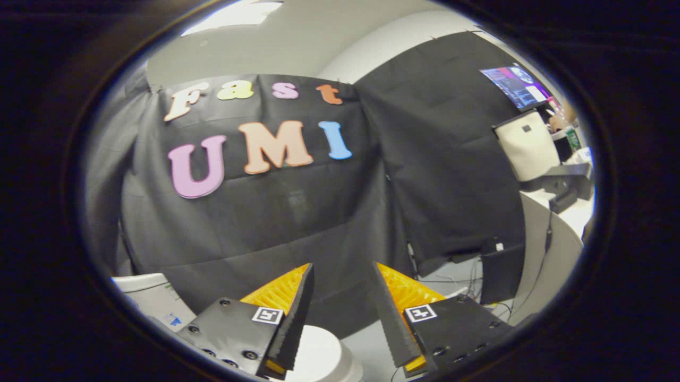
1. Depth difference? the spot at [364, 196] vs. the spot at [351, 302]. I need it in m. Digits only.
0.242
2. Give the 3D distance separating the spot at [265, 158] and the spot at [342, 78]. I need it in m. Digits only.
1.775
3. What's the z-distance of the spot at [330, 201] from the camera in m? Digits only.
0.847
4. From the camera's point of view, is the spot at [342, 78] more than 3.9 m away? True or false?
False.
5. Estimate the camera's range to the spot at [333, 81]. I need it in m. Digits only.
1.057
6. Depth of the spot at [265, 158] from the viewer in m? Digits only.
0.725
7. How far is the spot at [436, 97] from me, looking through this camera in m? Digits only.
0.788
